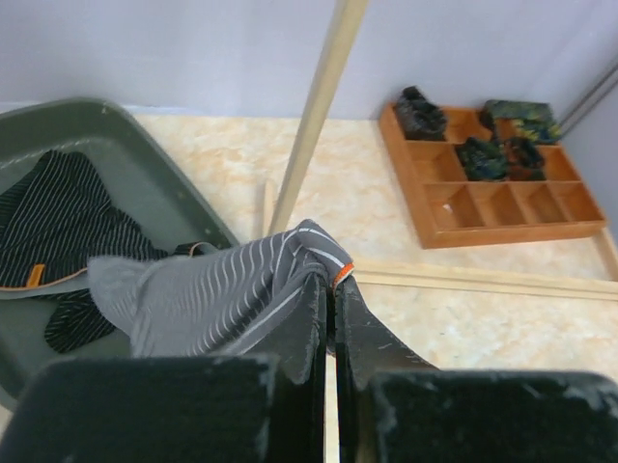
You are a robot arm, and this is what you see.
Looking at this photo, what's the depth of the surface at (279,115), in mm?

About 697 mm.

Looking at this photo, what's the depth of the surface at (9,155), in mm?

About 526 mm.

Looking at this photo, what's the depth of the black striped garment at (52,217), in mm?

About 478 mm.

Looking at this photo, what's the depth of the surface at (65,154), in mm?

About 526 mm.

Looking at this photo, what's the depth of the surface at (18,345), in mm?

About 429 mm.

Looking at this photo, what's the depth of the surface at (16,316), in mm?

About 442 mm.

